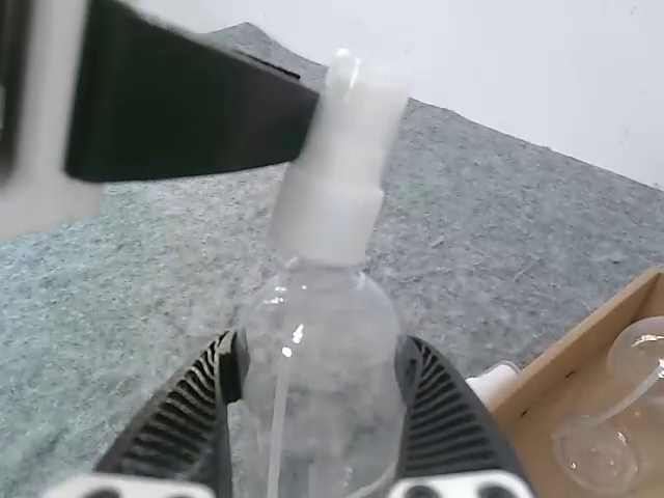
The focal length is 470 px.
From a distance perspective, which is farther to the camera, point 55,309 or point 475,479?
point 55,309

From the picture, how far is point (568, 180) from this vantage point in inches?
16.59

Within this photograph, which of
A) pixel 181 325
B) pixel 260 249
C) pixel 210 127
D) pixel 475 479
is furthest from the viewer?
pixel 260 249

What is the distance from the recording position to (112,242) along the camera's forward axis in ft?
1.16

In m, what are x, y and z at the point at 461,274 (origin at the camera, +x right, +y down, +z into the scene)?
(0.085, 0.017, 0.332)

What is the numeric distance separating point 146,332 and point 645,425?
0.953ft

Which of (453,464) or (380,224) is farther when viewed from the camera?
(380,224)

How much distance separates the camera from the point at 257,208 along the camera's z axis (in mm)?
384

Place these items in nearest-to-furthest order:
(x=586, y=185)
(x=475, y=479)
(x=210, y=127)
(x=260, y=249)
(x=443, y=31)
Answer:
(x=475, y=479) → (x=210, y=127) → (x=260, y=249) → (x=586, y=185) → (x=443, y=31)

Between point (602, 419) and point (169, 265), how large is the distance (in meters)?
0.29

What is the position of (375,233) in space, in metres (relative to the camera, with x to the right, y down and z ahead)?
(0.026, -0.012, 0.363)

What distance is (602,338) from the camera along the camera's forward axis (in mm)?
263

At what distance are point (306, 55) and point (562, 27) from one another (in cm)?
32.7

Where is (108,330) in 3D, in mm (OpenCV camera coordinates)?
(-145, 50, 293)

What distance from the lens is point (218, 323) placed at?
29.7cm

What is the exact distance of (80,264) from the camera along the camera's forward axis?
0.34 meters

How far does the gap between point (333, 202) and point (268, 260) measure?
23.8 centimetres

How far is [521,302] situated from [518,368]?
0.07m

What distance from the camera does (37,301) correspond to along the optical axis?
310 millimetres

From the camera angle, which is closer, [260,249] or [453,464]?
[453,464]

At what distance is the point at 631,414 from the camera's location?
0.840 feet

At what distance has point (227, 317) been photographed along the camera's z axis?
300 mm

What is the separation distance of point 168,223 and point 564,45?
36.7cm
